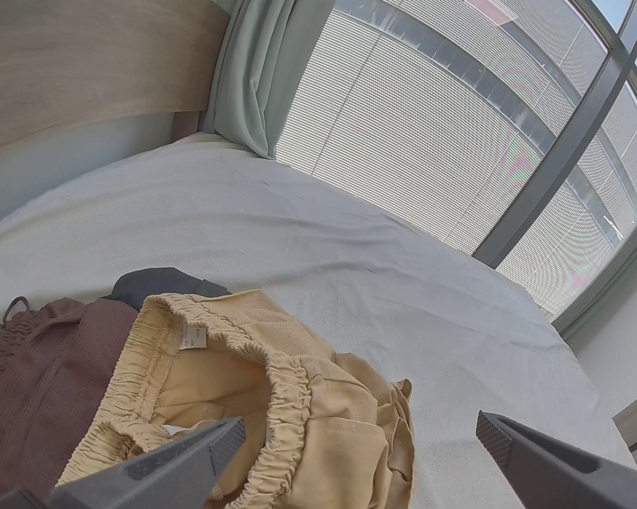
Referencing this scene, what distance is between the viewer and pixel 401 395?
0.729ft

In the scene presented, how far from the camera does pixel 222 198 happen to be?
0.54 meters

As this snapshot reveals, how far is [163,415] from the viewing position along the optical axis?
0.15 m

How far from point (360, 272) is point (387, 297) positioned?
79mm

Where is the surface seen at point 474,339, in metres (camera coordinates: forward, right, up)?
(0.479, 0.360, -0.190)

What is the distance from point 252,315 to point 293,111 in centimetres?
102.1

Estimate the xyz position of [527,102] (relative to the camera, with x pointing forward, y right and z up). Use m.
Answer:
(0.890, 0.991, 0.822)

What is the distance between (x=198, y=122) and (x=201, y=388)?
107.6 cm

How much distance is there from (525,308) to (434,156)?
85.0cm

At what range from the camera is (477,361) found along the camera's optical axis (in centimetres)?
41.0

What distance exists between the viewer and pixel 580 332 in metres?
1.17

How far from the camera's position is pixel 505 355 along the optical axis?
47.1 centimetres

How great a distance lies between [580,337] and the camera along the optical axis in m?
1.16

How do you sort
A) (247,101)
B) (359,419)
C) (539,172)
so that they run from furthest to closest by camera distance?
(539,172)
(247,101)
(359,419)

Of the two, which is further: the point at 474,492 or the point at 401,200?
the point at 401,200

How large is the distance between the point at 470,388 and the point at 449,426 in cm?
11.4

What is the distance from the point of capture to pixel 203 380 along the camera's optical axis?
7.23 inches

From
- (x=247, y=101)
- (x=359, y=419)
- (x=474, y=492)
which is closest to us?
(x=359, y=419)

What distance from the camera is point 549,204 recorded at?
1.02 meters

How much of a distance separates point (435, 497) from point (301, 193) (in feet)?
2.57

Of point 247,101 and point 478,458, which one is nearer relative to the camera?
point 478,458

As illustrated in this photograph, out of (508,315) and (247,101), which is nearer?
(508,315)

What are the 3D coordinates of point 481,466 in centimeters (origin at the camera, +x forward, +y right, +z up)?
(21.1, 21.6, -28.6)
